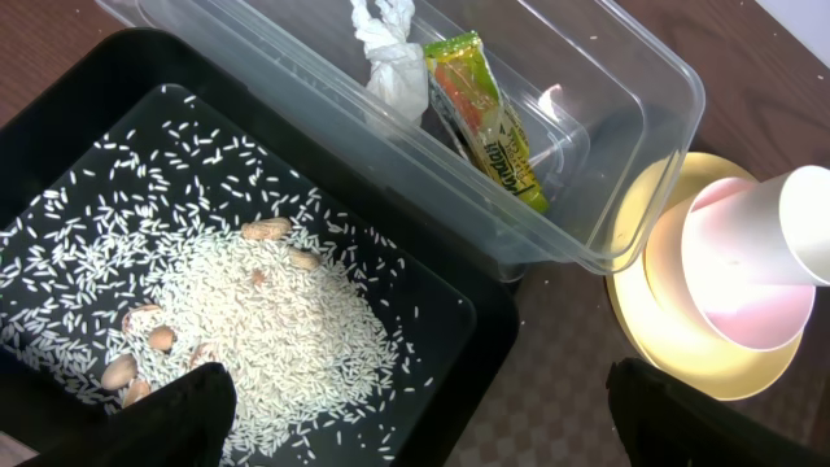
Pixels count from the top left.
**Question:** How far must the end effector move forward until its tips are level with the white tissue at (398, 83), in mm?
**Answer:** 195 mm

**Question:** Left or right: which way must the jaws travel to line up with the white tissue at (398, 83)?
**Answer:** left

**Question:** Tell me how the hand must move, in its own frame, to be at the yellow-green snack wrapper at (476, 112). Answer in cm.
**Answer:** 4.0 cm to the right, 2.2 cm up, 21.5 cm forward

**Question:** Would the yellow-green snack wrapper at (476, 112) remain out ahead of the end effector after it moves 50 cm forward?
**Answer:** no

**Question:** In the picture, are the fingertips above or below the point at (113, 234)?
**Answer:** below

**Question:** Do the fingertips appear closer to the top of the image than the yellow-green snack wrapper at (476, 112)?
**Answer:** no

